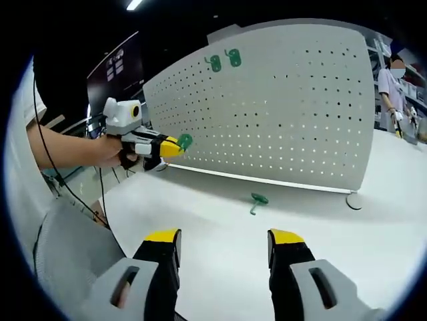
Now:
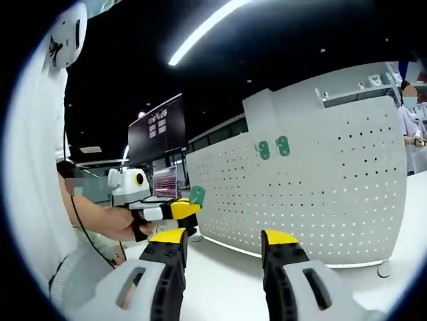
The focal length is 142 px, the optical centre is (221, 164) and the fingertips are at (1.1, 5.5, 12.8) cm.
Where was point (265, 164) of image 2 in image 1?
[217, 76]
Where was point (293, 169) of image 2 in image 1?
[246, 80]
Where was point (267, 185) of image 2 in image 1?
[220, 97]
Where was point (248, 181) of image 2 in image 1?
[201, 96]
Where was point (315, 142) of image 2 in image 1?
[268, 55]
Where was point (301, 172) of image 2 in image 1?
[254, 83]
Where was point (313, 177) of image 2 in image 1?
[266, 91]
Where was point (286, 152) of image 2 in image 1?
[237, 63]
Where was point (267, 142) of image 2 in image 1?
[219, 55]
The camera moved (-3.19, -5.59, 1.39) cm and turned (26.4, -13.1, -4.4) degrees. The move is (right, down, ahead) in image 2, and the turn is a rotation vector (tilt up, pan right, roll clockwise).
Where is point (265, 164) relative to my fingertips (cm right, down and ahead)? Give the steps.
Same point in image 1: (217, 76)
Lens distortion: too large to triangulate
Estimated depth ≈ 33.1 cm
Right of the camera ≈ 10.7 cm
Down from the camera ≈ -0.1 cm
Offset = (right, down, depth) - fingertips = (10.7, -0.1, 33.1) - (1.1, 5.5, 12.8) = (9.6, -5.6, 20.3) cm
Between the fingers? no
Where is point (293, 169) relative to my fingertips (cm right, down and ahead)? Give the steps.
Same point in image 1: (246, 80)
Lens distortion: too large to triangulate
Estimated depth ≈ 28.0 cm
Right of the camera ≈ 15.8 cm
Down from the camera ≈ 1.1 cm
Offset = (right, down, depth) - fingertips = (15.8, 1.1, 28.0) - (1.1, 5.5, 12.8) = (14.7, -4.4, 15.2) cm
Between the fingers? no
